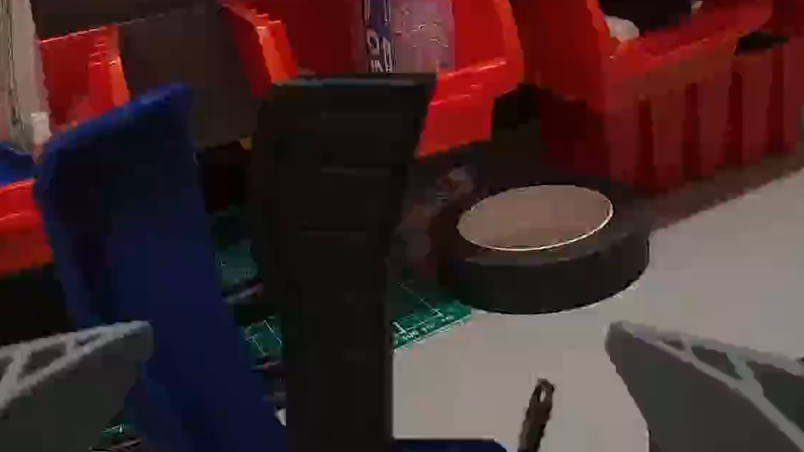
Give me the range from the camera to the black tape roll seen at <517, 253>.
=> Approximately 32.6 centimetres
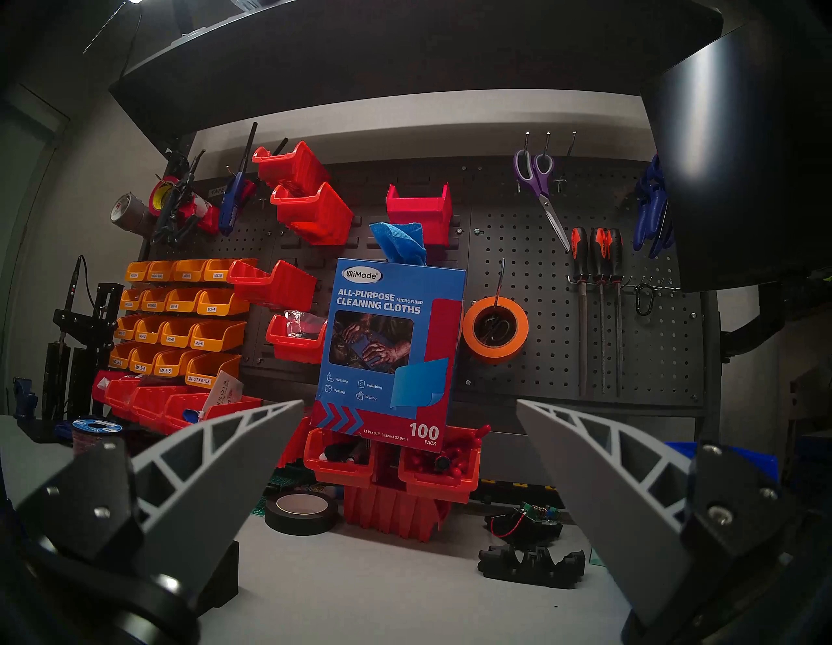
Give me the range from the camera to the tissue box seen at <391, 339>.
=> Approximately 41.4 centimetres
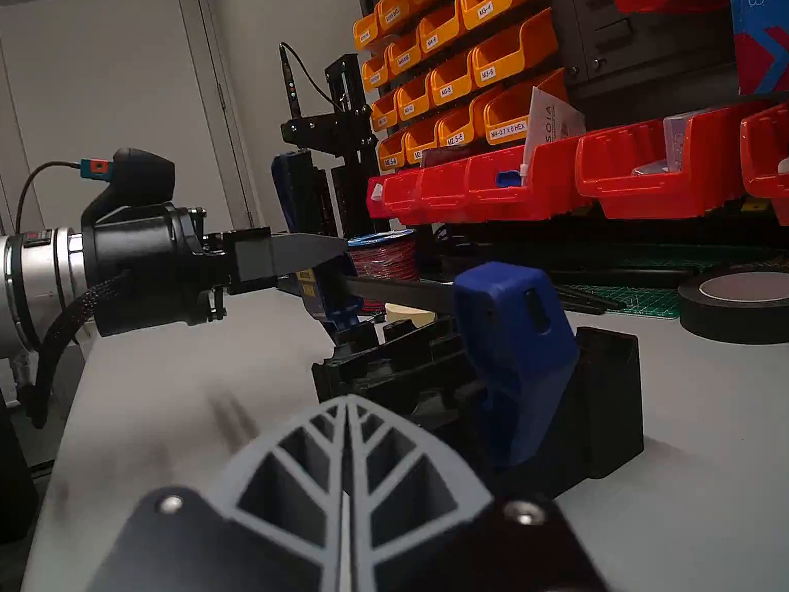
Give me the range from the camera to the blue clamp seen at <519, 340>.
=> Approximately 14.0 centimetres
